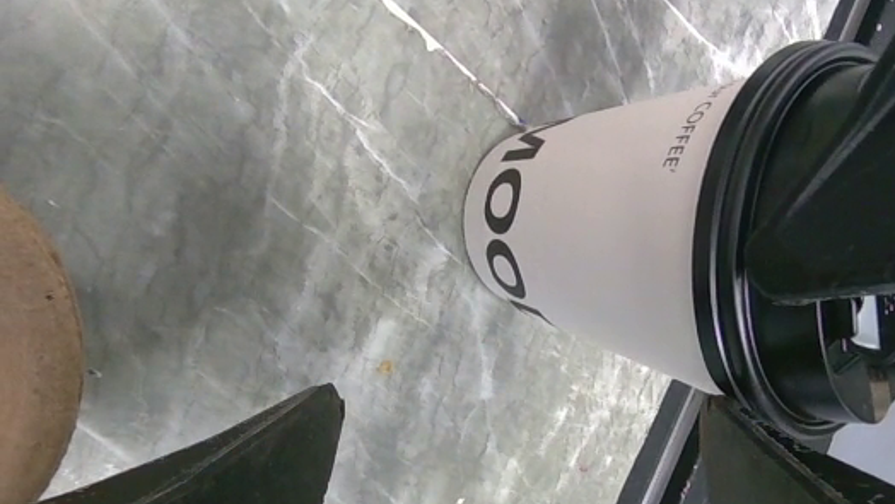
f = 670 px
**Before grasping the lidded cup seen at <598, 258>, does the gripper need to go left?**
no

